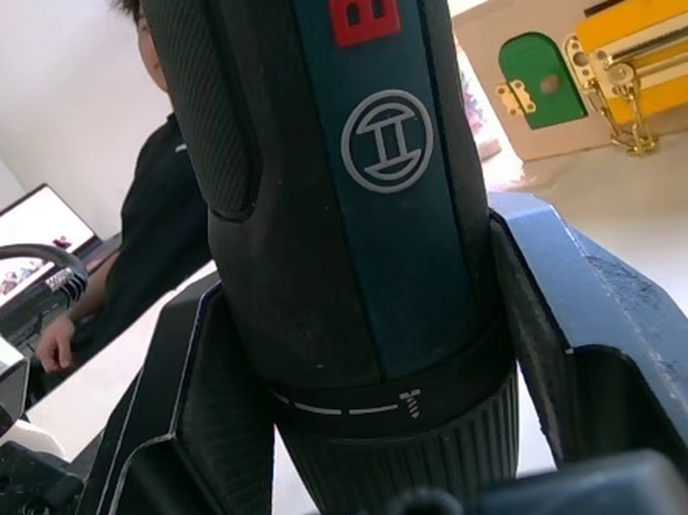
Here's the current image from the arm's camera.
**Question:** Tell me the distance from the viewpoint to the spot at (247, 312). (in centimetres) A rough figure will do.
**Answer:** I'd estimate 7cm.

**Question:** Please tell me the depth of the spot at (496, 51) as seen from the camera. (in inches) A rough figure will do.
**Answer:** I'd estimate 18in.

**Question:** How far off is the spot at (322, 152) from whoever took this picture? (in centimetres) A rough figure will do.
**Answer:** Close to 6cm.

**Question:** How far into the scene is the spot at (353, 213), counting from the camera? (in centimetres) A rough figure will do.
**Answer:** Around 6cm.

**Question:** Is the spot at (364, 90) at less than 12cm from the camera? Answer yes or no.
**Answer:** yes

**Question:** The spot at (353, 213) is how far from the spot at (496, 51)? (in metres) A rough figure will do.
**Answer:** That's roughly 0.44m.

